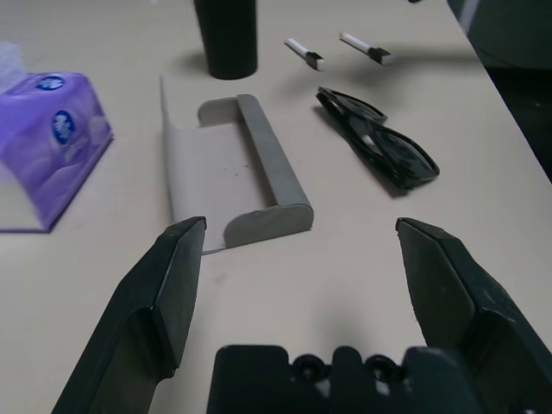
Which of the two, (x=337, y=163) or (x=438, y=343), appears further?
(x=337, y=163)

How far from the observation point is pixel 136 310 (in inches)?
2.95

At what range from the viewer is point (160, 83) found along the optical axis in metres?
0.39

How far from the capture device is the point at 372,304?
17.7 centimetres

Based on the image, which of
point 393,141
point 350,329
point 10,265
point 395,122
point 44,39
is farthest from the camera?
point 44,39

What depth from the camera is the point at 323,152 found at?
27.9 centimetres

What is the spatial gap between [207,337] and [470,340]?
125mm

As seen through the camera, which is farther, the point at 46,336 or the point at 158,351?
the point at 46,336

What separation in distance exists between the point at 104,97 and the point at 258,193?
0.25 metres

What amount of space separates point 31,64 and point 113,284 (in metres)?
0.43

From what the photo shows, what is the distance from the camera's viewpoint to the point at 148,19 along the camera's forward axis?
597 mm

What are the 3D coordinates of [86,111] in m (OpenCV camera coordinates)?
(-0.152, -0.077, 0.266)

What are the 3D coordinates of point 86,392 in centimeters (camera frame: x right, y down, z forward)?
(-3.5, 3.4, 6.1)

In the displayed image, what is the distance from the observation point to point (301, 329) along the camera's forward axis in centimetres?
16.9

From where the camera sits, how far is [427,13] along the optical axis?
0.55 metres

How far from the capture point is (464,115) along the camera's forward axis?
31.1 centimetres

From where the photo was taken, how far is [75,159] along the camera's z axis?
0.822ft

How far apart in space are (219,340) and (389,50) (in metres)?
0.42

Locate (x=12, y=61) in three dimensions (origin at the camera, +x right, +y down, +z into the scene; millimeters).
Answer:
(-200, -110, 252)

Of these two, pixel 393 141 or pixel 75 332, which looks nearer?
pixel 75 332

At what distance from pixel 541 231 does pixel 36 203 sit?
316 mm

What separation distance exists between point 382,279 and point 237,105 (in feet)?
0.65

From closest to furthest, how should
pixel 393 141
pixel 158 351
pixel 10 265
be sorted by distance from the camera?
pixel 158 351 < pixel 10 265 < pixel 393 141
